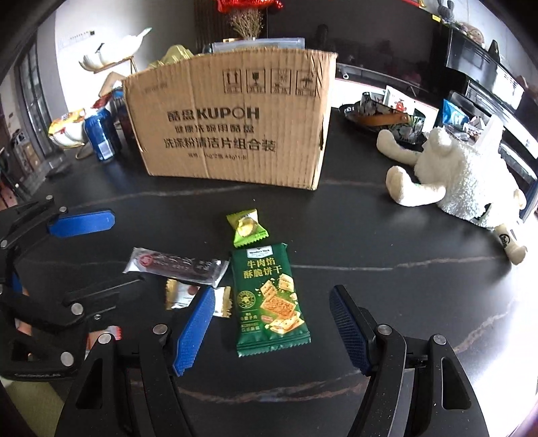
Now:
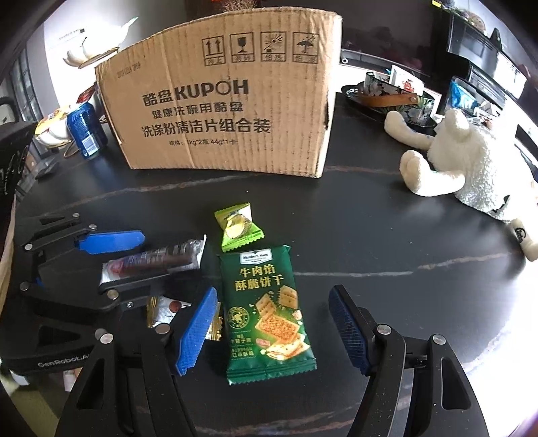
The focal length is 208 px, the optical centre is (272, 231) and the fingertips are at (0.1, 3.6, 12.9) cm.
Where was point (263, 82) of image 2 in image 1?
[271, 110]
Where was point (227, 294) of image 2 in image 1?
[236, 281]
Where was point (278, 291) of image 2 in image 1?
[278, 278]
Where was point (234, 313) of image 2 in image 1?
[243, 296]
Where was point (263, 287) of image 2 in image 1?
[266, 275]
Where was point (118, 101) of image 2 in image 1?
[144, 114]
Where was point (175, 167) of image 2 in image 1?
[191, 176]
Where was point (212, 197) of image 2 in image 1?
[224, 203]
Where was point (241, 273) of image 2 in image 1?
[248, 264]
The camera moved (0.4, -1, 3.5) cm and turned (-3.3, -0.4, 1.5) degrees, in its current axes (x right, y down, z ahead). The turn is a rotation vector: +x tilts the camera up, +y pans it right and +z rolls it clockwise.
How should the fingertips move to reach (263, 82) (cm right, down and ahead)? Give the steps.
Same point in image 1: (271, 110)
Lens distortion: too large to triangulate
Depth ≈ 11.9 cm
Right of the camera ≈ -0.6 cm
Down from the camera ≈ -10.5 cm
From the fingertips = (right, down, depth) - fingertips = (-0.6, -10.5, 11.9) - (0.1, 3.6, 12.9) = (-0.7, -14.1, -1.0) cm
Would the fingertips close on that exact spot? no
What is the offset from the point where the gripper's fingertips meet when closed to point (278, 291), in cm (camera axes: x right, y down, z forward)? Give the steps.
Same point in image 1: (278, 278)
Lens distortion: small
Corrected for the turn = (278, 278) rotated by (3.3, 0.4, -1.5) degrees = (280, 265)
Shift in y = 265 - 291 = -26 px
Pixels from centre = 265 - 231 = 34 px
Depth = (focal length × move down - pixels from centre × move ahead) / shift = (208 × (-1) - 34 × 3.5) / (-26) = (-208 - 119) / (-26) = -327 / (-26) = 12.6 cm
Right of the camera ≈ 0.4 cm
Down from the camera ≈ 3.8 cm
From the fingertips = (right, down, depth) - fingertips = (0.4, 3.8, 12.6) - (0.1, 3.6, 12.9) = (0.3, 0.2, -0.3) cm
Would the fingertips close on that exact spot? yes
